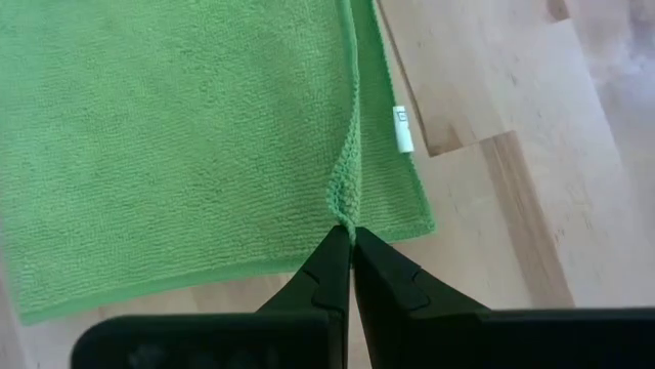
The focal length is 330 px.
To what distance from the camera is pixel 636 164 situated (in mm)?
161

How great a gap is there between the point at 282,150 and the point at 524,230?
12.4cm

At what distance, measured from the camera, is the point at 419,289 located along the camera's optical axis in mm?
66

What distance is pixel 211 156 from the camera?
0.539 feet

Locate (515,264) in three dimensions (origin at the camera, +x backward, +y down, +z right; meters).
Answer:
(-0.161, 0.041, 0.093)

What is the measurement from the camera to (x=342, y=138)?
15.9 centimetres

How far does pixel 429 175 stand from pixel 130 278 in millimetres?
154

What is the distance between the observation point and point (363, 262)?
8.7cm

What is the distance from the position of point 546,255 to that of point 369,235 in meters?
0.116

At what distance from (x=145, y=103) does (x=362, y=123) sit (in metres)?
0.109

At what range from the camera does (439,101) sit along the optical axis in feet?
0.537

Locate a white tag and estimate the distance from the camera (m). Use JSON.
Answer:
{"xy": [401, 130], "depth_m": 0.161}

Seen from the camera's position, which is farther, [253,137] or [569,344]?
[253,137]

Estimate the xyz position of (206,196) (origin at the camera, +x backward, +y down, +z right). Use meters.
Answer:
(-0.163, 0.007, -0.059)

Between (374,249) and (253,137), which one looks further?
(253,137)

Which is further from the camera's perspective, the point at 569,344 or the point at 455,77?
the point at 455,77

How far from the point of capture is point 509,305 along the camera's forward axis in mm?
161

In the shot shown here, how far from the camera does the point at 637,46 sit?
16.2 cm
